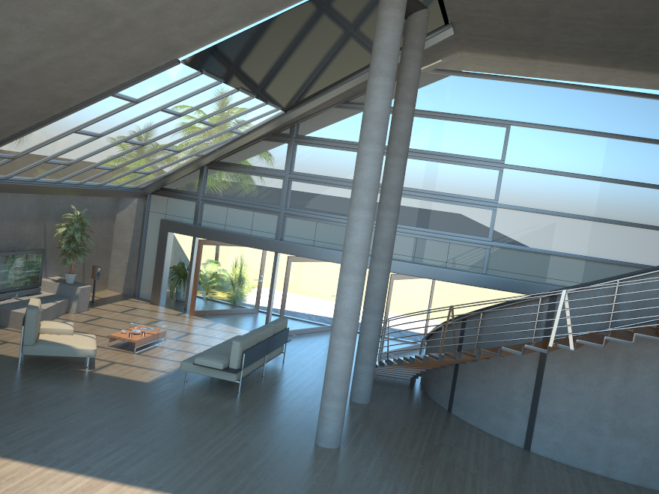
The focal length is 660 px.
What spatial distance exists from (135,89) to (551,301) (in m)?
7.29

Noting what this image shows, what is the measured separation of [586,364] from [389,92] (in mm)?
5071

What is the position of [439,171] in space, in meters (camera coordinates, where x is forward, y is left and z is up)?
(15.23, -2.52, 1.74)

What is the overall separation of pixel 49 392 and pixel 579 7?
10.3m

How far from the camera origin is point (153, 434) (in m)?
9.15

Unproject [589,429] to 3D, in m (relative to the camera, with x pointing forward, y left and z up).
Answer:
(10.07, -3.95, -2.76)

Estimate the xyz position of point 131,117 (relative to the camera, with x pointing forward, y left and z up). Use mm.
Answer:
(11540, 3443, 2245)

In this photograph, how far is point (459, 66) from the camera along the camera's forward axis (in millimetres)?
16316

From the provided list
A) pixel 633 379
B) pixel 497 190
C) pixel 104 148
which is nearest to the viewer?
pixel 633 379

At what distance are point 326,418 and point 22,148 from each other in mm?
6780

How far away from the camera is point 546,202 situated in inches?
586

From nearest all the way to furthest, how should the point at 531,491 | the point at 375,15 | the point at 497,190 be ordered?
the point at 531,491 < the point at 375,15 < the point at 497,190

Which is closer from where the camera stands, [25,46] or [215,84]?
[25,46]

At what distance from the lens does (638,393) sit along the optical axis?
977 cm

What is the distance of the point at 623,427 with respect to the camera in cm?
986

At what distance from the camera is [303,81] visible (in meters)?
12.9

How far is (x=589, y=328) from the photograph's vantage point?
10.1 meters

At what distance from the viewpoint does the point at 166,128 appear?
1284cm

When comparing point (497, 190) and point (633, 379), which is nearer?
point (633, 379)

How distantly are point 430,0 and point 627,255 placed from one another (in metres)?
7.62

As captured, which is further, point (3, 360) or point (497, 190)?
point (497, 190)

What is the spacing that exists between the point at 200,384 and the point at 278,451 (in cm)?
289

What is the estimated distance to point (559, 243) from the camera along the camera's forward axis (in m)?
14.9
